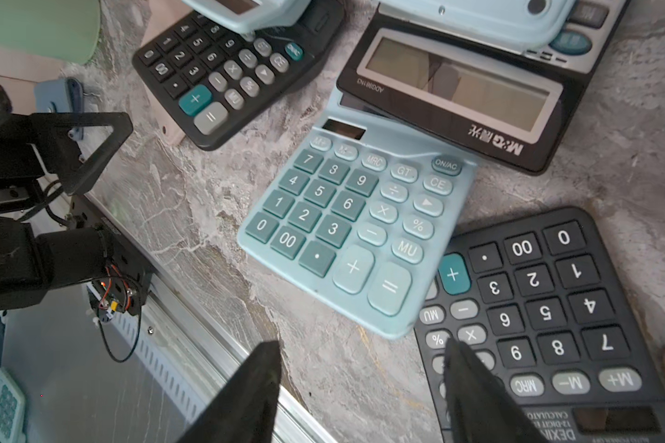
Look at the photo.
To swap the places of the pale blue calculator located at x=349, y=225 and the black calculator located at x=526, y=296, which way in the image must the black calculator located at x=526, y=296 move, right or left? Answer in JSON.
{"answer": "left"}
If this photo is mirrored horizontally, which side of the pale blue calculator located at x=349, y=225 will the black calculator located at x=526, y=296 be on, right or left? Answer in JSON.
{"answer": "left"}
